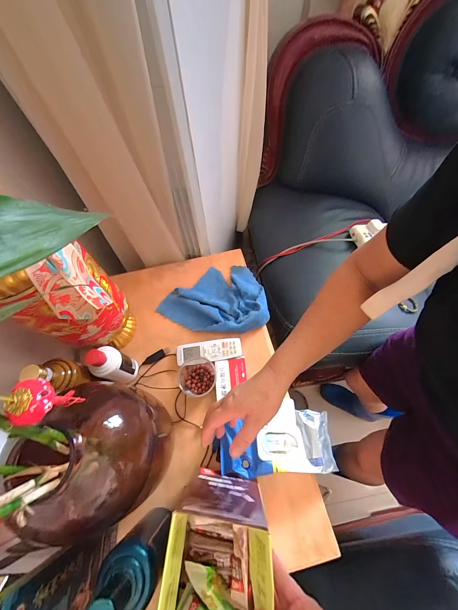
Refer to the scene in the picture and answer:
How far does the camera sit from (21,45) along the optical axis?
0.32 metres

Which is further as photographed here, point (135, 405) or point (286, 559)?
point (286, 559)

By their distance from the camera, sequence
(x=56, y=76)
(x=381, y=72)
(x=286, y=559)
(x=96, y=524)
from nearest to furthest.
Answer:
(x=96, y=524)
(x=56, y=76)
(x=286, y=559)
(x=381, y=72)

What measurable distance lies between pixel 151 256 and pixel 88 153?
31.2 cm

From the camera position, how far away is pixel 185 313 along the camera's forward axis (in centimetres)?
65.5

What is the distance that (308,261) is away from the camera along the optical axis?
76.7 centimetres

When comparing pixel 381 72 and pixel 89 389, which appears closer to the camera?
pixel 89 389

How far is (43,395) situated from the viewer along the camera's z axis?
20.6 centimetres

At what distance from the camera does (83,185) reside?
0.56 m

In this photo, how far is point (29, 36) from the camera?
1.032ft

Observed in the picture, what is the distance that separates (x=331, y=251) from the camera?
2.480 ft

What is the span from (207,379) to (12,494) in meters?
0.36

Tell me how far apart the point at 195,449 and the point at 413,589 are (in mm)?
498

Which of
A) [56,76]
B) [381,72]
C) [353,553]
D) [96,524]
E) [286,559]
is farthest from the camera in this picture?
[381,72]

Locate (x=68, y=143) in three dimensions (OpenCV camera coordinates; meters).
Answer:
(-0.309, -0.310, 0.468)

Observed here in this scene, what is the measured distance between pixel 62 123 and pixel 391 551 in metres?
1.07

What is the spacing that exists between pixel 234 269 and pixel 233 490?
509mm

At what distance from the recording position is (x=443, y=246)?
0.737 feet

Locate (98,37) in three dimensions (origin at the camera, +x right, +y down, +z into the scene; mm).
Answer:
(-184, -379, 345)

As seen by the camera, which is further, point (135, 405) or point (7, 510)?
point (135, 405)

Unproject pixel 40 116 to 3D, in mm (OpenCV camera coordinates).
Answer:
(-340, -340, 440)

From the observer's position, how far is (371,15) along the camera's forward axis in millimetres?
623

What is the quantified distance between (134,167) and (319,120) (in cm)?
61.9
